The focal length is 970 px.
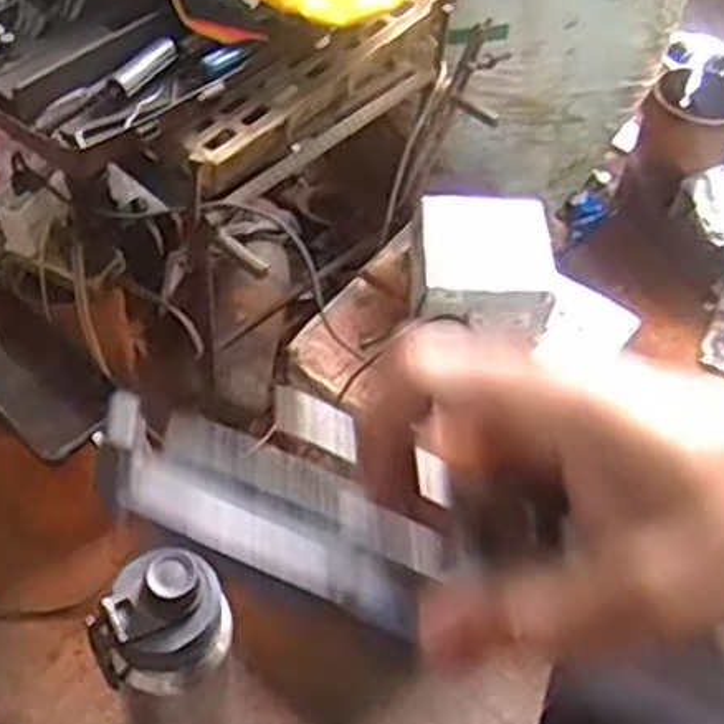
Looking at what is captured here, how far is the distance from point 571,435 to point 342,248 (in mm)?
807

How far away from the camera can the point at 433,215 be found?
0.81 meters

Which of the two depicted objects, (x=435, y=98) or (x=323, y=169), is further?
(x=323, y=169)

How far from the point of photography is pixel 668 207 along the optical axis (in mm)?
1092

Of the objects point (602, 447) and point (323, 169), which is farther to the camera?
point (323, 169)

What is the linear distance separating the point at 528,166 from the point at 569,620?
0.93 m

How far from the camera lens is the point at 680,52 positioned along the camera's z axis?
1277 millimetres

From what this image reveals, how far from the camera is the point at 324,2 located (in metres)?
0.68

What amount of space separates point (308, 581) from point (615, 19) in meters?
0.90

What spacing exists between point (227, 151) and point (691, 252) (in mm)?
620

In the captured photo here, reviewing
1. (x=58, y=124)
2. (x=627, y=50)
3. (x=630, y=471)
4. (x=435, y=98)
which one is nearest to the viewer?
(x=630, y=471)

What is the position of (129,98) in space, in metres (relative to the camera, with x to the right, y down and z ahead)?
(-0.166, -0.189, 0.664)

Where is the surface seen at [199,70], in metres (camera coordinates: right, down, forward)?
(-0.122, -0.219, 0.698)

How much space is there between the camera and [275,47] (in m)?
0.71

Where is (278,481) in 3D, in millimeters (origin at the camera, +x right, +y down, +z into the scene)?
(-26, 36, 301)

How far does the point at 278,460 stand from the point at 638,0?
87.9 cm

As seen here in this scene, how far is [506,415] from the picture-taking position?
26.3cm

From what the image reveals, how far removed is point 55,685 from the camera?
786 mm

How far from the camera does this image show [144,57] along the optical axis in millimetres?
674

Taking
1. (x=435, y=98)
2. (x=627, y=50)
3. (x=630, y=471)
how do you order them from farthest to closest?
(x=627, y=50) → (x=435, y=98) → (x=630, y=471)

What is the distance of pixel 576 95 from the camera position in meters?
1.07

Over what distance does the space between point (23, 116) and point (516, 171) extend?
2.114 ft

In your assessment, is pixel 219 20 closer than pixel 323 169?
Yes
